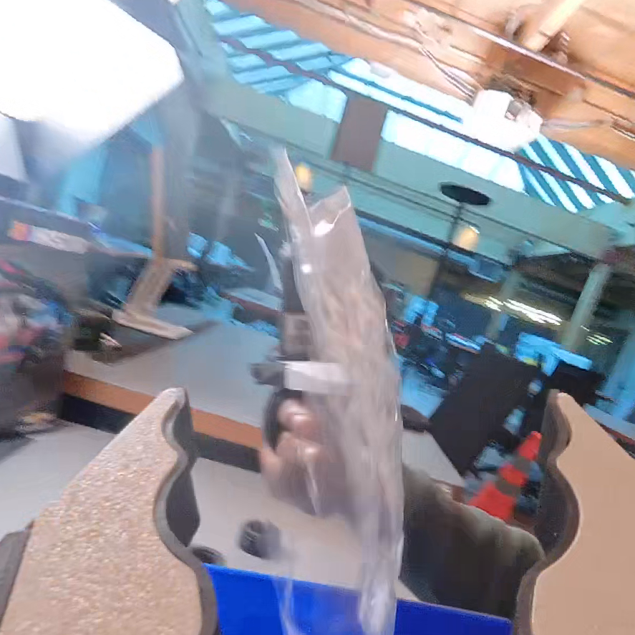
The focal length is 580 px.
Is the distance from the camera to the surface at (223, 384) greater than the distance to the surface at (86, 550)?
Yes
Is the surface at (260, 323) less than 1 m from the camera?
No
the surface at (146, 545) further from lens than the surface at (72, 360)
No
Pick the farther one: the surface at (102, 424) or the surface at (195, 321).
The surface at (195, 321)
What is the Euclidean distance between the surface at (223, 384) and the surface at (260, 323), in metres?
2.128 m
